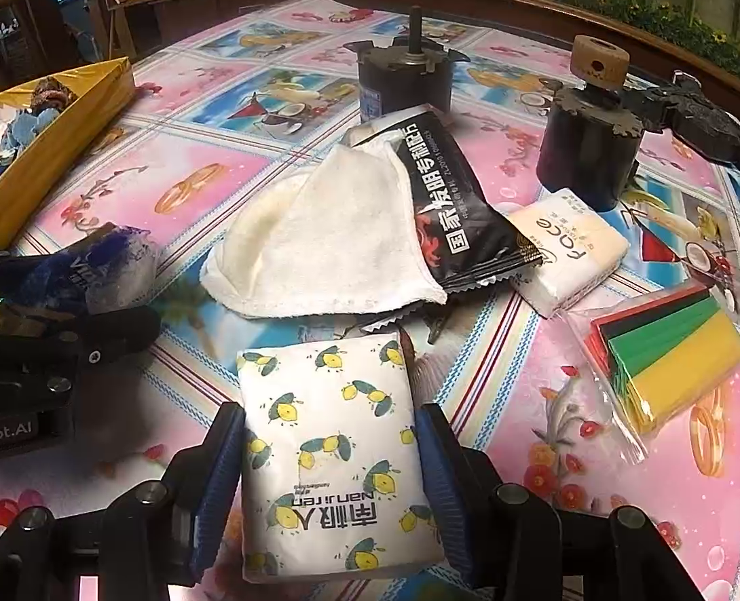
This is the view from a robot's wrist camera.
Which has the larger distance to the camera, the white towel at pixel <328, 242> or the spot at pixel <673, 223>?
(A) the white towel at pixel <328, 242>
(B) the spot at pixel <673, 223>
Answer: B
From this vantage point, how far off is the small white tissue pack at pixel <572, 249>?
(A) 0.087 meters
(B) 0.321 meters
(C) 0.167 meters
Answer: C
depth of the spot at pixel <419, 169>
(A) 0.164 meters
(B) 0.307 meters
Answer: A
Tell me how far into the scene the black packet at pixel <464, 215> sits, measured from the camera.
(A) 0.154 meters
(B) 0.304 meters
(C) 0.217 meters
Answer: A
Where along the depth axis is the spot at pixel <165, 51>, counting from the camera?
(A) 0.420 meters
(B) 0.252 meters
Answer: A
Which is closer: the spot at pixel <481, 229>, the spot at pixel <495, 528>?
(A) the spot at pixel <481, 229>
(B) the spot at pixel <495, 528>
Answer: B
closer one? the spot at pixel <368, 522> / the spot at pixel <373, 230>
(A) the spot at pixel <373, 230>
(B) the spot at pixel <368, 522>
Answer: B
Find the distance between the white towel at pixel <328, 242> and the small white tissue pack at pixel <572, 249>.
(A) 0.155 meters
(B) 0.106 meters
Answer: B
